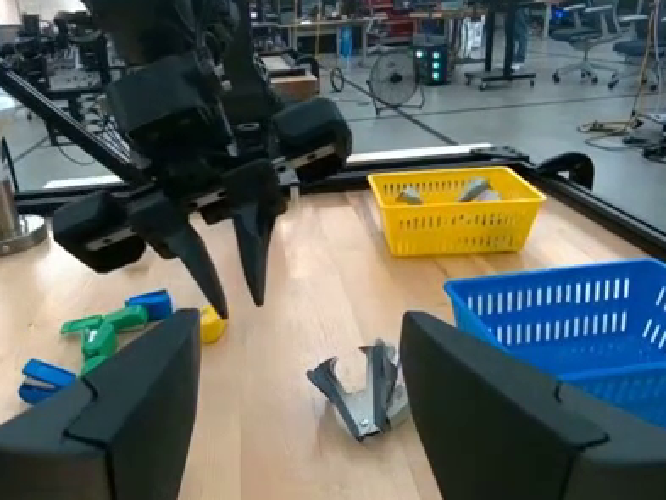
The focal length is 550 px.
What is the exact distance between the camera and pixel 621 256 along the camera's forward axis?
0.576 metres

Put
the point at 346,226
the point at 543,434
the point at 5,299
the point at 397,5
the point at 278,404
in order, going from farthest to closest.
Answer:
the point at 397,5, the point at 346,226, the point at 5,299, the point at 278,404, the point at 543,434

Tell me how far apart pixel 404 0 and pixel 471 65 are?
37.54 inches

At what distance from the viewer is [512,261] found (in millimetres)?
567

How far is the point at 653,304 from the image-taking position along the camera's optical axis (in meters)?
0.426

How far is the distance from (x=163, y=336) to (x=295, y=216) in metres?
0.611

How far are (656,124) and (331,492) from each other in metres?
3.993

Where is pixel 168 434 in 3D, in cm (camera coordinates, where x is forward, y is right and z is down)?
(8.0, -2.5, 2.8)

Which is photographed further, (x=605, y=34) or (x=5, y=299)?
(x=605, y=34)

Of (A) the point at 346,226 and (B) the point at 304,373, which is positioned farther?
(A) the point at 346,226

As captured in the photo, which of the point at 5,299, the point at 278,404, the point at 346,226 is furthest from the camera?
the point at 346,226

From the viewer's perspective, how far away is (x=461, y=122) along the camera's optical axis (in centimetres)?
367.3

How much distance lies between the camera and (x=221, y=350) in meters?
0.432

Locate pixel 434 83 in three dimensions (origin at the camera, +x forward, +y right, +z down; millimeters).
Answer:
(4441, 781, -1304)

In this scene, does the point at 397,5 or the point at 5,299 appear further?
the point at 397,5

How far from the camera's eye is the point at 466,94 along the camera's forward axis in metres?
4.507

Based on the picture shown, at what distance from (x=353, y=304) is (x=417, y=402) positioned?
15.71 inches

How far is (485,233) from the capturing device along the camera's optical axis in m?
0.570

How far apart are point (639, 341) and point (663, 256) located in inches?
6.82

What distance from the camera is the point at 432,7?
395.4 centimetres

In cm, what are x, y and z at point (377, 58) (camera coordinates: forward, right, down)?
(396.4, 30.1, -136.0)

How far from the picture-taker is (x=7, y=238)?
1.973 feet

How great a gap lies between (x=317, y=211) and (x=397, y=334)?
0.289 m
